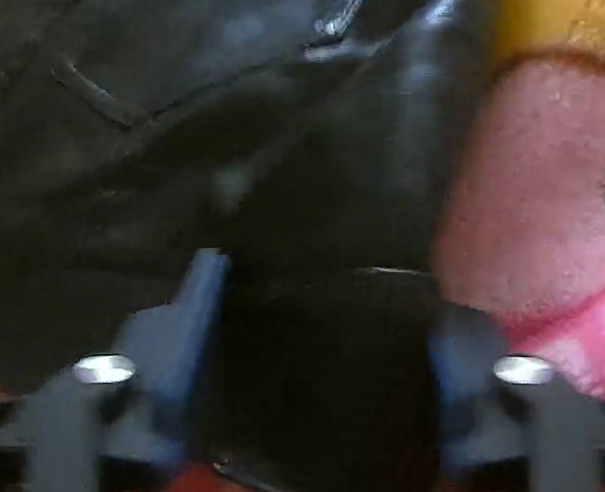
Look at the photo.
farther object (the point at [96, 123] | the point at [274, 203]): The point at [96, 123]
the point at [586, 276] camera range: 115 millimetres
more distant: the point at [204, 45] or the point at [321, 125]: The point at [204, 45]
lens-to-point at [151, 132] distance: 162 millimetres
